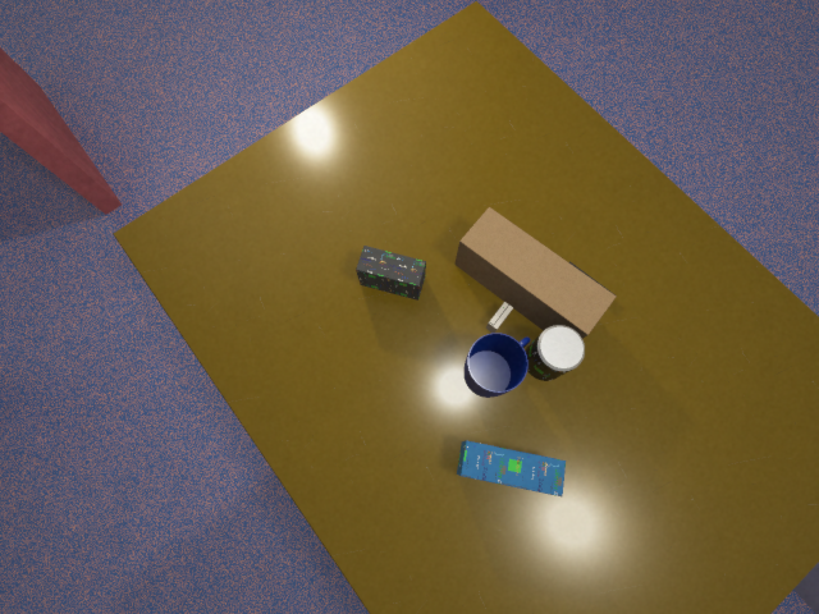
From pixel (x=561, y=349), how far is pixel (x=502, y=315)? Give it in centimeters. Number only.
13.0
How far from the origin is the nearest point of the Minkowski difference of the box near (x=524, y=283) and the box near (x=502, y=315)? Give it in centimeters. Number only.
1.1
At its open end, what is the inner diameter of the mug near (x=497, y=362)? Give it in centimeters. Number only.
8.9
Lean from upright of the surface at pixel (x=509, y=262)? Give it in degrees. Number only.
90
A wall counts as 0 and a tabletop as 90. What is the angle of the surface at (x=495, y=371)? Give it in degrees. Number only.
90
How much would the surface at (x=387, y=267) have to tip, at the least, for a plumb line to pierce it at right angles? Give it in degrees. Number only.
0
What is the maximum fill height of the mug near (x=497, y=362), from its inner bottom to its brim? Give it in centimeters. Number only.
10.8
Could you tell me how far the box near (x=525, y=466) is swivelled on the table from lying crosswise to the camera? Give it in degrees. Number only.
11
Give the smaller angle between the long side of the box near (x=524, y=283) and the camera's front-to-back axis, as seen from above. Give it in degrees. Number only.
50
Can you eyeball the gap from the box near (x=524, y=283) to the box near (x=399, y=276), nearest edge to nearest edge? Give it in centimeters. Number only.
6.1
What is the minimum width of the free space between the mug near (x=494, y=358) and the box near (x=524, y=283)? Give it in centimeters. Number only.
5.2
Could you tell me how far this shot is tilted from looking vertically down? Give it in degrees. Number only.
17
